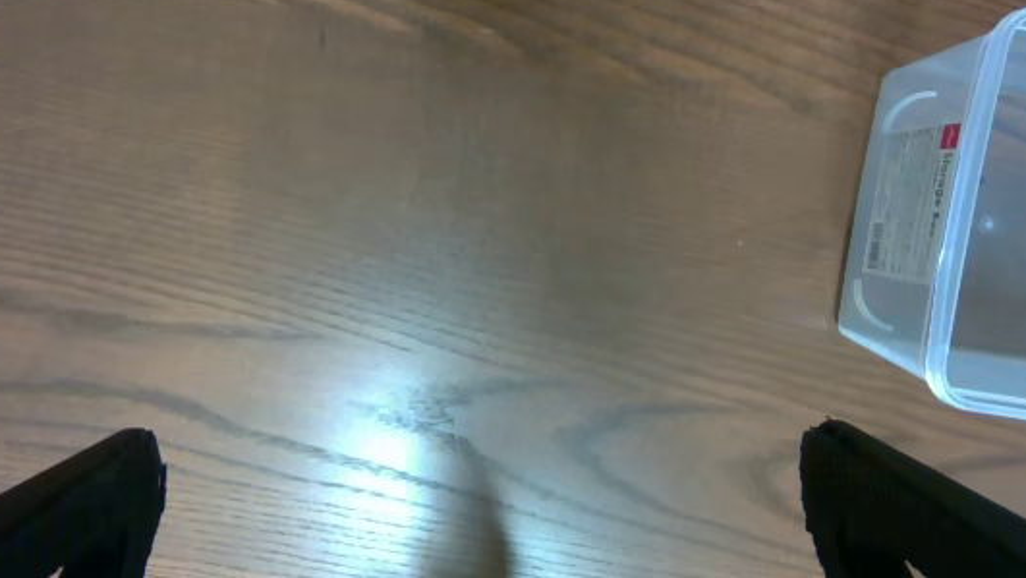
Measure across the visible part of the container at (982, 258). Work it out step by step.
True size: about 17.1 cm
Edges: (977, 39), (977, 410)
Apparent size = 410 - 39 = 371 px
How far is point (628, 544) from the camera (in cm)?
38.4
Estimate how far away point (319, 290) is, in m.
0.36
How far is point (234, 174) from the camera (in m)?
0.36
